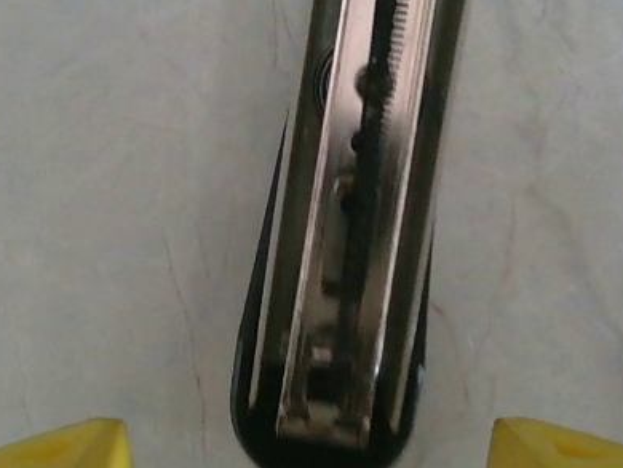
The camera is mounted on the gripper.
Depth to the surface at 545,331, please.
Answer: 0.117 meters
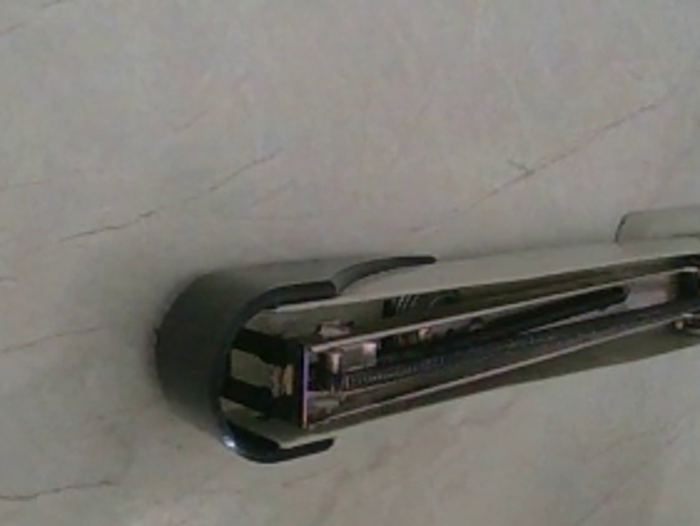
Depth to the surface at 275,507, please.
Answer: 0.186 meters
